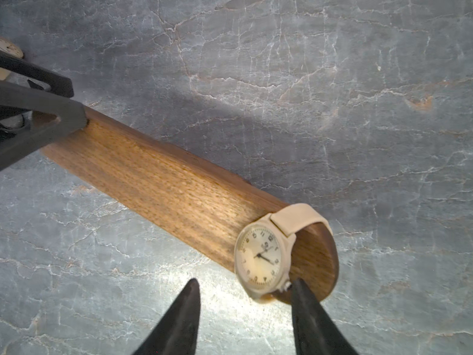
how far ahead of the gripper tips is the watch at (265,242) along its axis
1.1 cm

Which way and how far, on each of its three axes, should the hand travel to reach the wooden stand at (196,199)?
2.8 cm left, 2.4 cm up, 3.8 cm forward

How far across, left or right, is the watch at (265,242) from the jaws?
1.0 cm right

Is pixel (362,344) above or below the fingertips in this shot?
below

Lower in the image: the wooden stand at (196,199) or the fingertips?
the fingertips

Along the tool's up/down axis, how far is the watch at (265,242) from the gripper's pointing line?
1.8 cm up

